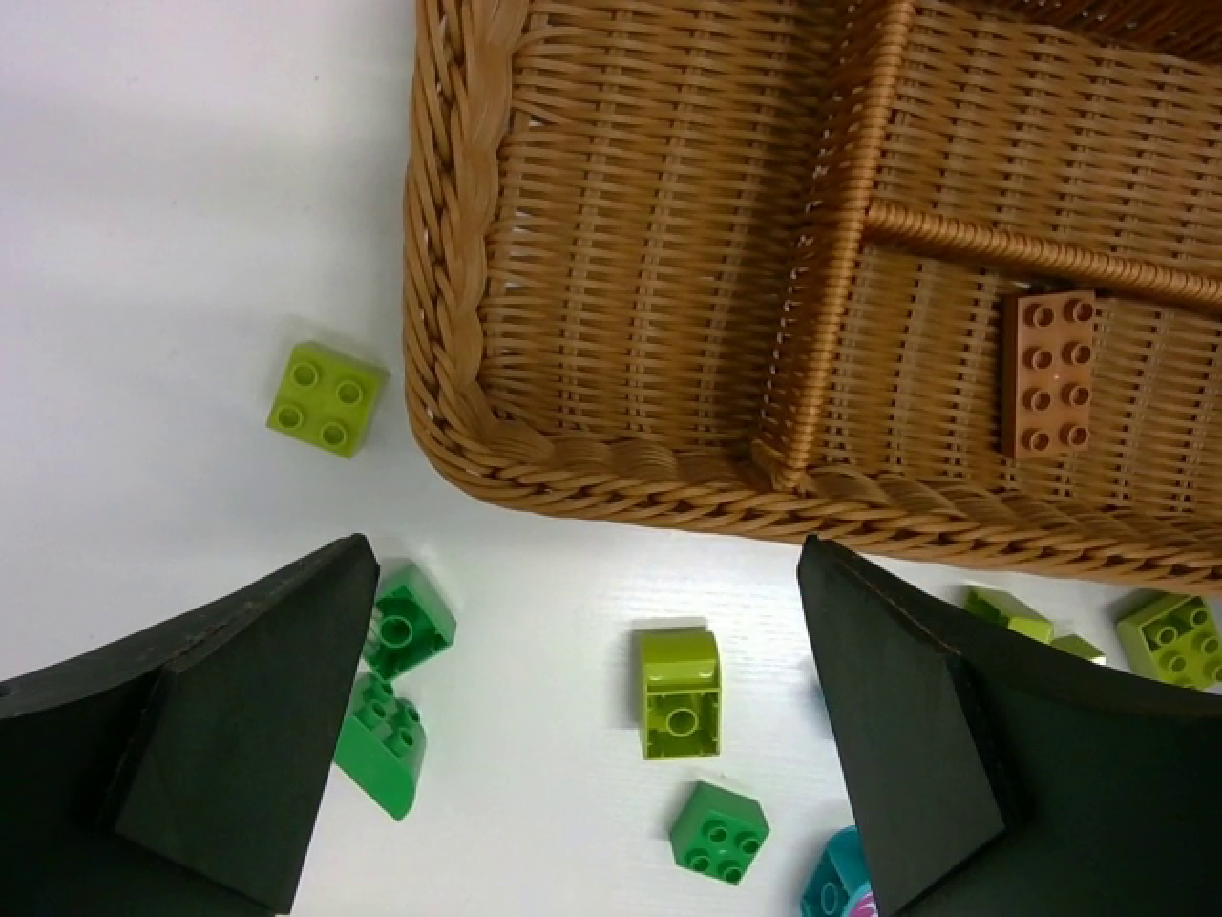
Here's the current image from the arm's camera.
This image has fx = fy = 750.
[request] Slicing the image top to bottom at a point between the lime green brick at pixel (329,392) and the orange-brown lego at pixel (1045,329), would the lime green brick at pixel (329,392) be in the left or right half?
[reply] left
[request] Which of the orange-brown lego at pixel (1045,329) or the lime green brick at pixel (329,392) would a right-to-left scan of the image pass over first?
[reply] the orange-brown lego
